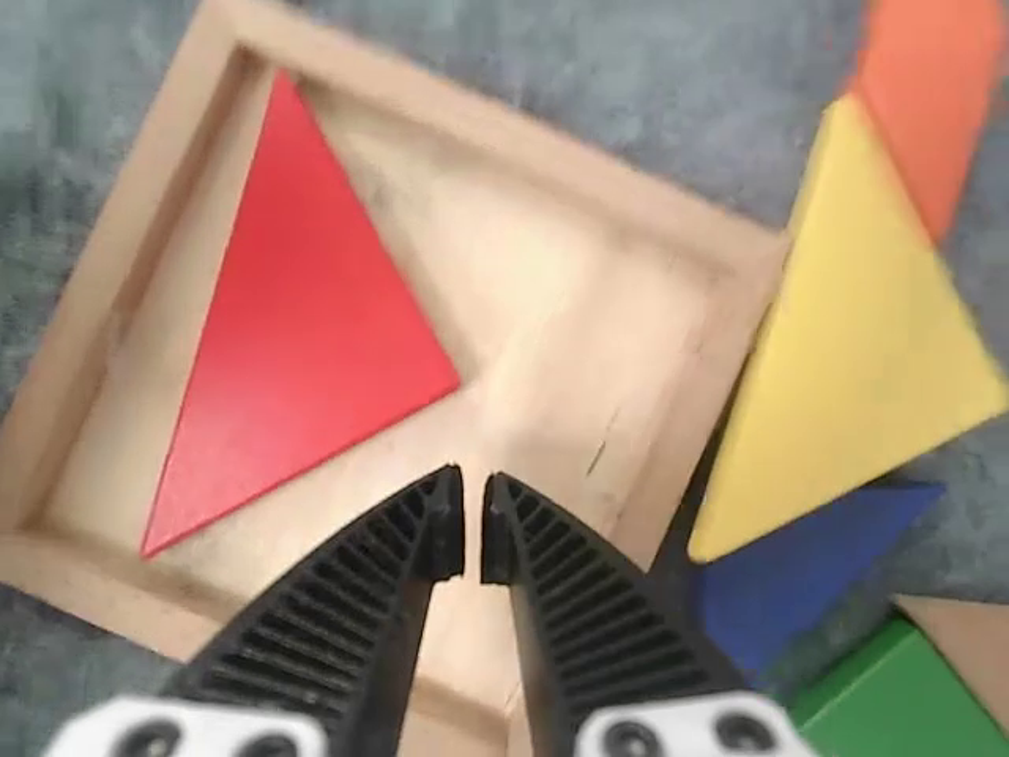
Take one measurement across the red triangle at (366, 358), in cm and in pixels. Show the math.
True size ≈ 5.2 cm
Opposite edges: (208, 313), (457, 384)
Apparent size = √((457 − 208)² + (384 − 313)²) = 259 px
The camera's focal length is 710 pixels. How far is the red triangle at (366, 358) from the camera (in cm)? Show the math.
Distance from the camera = focal length × true size ÷ apparent size = 710 × 5.2 ÷ 259 = 14.3 cm
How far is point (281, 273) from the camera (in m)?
0.14
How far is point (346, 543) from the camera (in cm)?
10.3
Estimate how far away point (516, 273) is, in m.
0.15
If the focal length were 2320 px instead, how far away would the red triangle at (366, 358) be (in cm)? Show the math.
Distance from the camera = focal length × true size ÷ apparent size = 2320 × 5.2 ÷ 259 = 46.6 cm
